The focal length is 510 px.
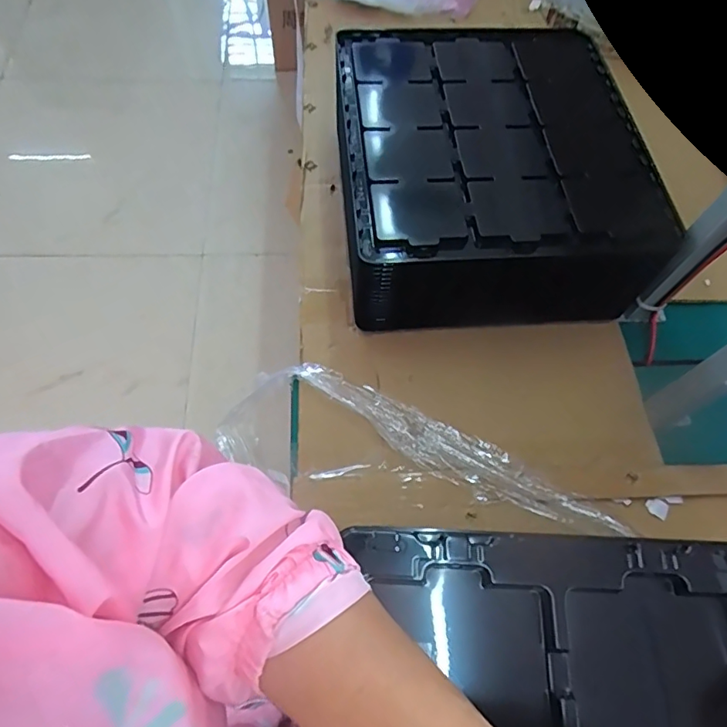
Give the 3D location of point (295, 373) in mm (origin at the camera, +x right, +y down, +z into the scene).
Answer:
(-80, 12, 598)

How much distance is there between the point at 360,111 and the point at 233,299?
1.125 m

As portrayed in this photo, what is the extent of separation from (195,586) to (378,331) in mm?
430

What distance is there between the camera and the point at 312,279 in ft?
2.196

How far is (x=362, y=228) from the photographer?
0.528 meters

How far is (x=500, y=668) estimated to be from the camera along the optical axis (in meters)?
0.274

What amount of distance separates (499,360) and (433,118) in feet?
0.979

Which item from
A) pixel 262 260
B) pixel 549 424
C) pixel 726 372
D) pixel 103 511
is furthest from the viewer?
pixel 262 260

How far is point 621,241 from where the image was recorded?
1.772 ft

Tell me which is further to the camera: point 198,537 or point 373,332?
point 373,332

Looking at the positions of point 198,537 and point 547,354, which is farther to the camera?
point 547,354

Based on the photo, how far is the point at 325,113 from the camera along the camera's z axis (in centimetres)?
82.6

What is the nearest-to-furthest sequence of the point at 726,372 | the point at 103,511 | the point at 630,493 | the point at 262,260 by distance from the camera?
1. the point at 103,511
2. the point at 726,372
3. the point at 630,493
4. the point at 262,260

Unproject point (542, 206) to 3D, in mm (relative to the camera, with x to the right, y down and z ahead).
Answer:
(193, -169, 548)

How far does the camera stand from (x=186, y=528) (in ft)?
0.753

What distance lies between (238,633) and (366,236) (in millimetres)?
399

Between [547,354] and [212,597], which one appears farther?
[547,354]

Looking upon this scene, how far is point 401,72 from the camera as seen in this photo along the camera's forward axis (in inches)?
24.89

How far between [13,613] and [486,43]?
0.773 meters

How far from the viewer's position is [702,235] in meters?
0.527

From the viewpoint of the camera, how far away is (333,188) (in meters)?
0.740

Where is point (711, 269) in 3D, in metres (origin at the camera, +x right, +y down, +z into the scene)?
(0.474, -0.128, 0.692)

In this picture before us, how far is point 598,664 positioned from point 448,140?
525mm
